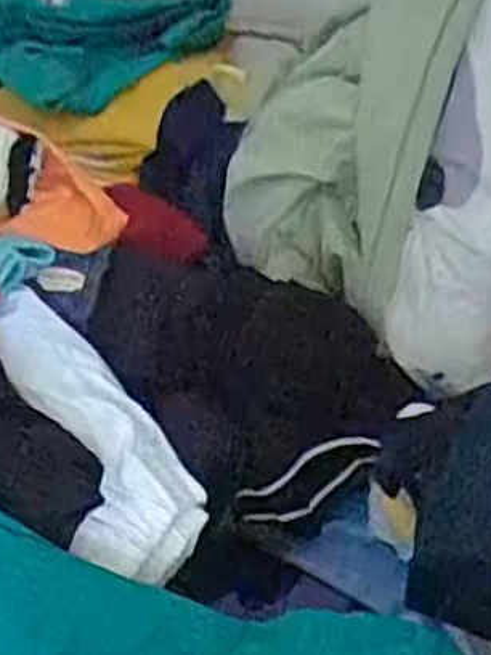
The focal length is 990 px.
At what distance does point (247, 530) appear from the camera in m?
0.71

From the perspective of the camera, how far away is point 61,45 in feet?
3.87

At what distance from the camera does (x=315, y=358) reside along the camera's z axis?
79.2 cm

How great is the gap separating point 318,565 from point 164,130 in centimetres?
58.5

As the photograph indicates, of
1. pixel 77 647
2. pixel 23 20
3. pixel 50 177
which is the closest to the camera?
pixel 77 647

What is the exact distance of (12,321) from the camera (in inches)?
24.35

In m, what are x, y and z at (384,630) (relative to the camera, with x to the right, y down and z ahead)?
(0.072, 0.157, 0.510)

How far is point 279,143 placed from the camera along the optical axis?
0.88 metres

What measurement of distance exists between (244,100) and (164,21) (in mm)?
140

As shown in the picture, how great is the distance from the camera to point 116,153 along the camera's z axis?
111.8 cm

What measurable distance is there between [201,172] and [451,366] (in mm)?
395

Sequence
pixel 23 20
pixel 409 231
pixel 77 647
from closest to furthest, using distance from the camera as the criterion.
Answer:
pixel 77 647
pixel 409 231
pixel 23 20

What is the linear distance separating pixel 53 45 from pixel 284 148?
43.3 centimetres

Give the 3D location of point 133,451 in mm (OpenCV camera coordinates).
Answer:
(-68, 76, 602)

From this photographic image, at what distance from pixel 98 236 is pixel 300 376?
0.618ft

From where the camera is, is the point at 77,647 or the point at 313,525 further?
the point at 313,525

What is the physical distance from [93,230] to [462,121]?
0.30 metres

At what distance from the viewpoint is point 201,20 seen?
1213 mm

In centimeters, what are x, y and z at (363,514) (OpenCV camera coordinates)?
(8.7, 13.9, 73.4)

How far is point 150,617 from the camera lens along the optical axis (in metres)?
0.53

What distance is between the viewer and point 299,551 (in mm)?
716

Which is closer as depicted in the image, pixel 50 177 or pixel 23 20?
pixel 50 177
